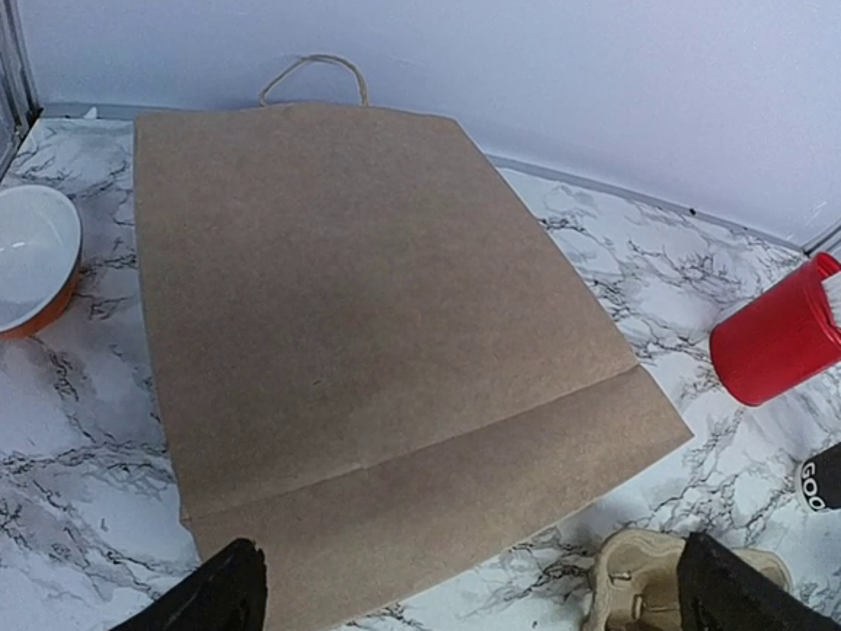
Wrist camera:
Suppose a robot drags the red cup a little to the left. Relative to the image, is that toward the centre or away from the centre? toward the centre
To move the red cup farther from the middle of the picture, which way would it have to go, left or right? right
